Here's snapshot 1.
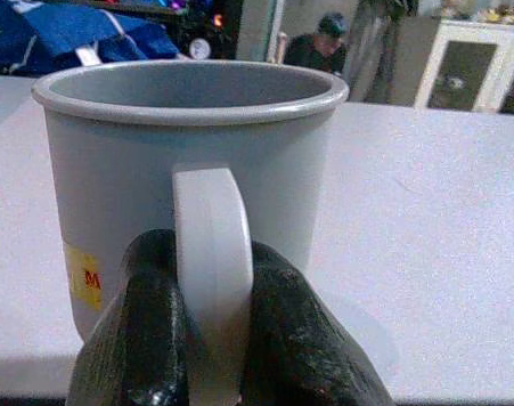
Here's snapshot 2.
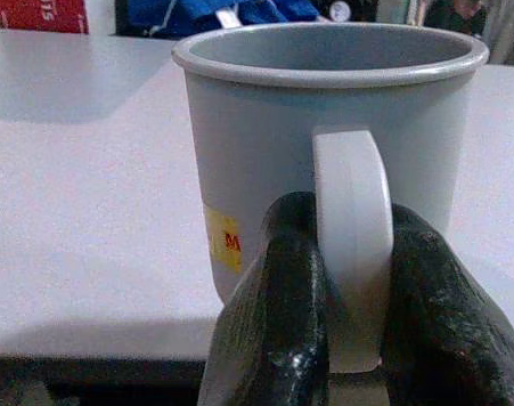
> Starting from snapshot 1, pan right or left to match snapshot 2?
left
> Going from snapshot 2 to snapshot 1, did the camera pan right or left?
right
